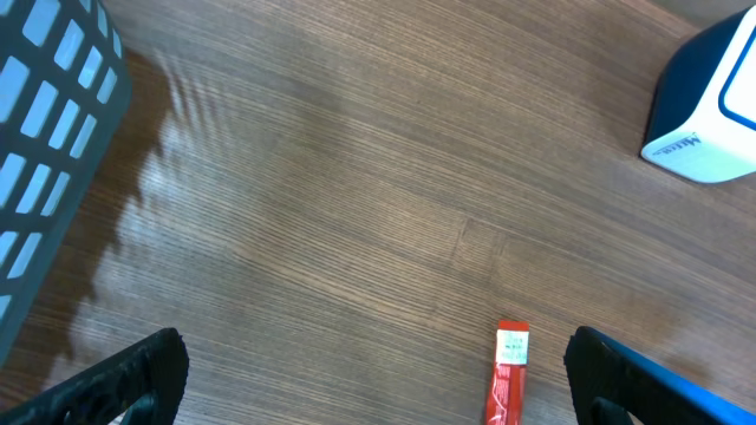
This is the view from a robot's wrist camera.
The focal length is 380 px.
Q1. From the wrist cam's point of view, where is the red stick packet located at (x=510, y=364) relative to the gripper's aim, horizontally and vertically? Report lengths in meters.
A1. right by 0.107 metres / down by 0.171 metres

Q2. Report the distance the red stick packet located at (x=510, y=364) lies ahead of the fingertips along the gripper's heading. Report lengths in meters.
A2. about 0.151 metres

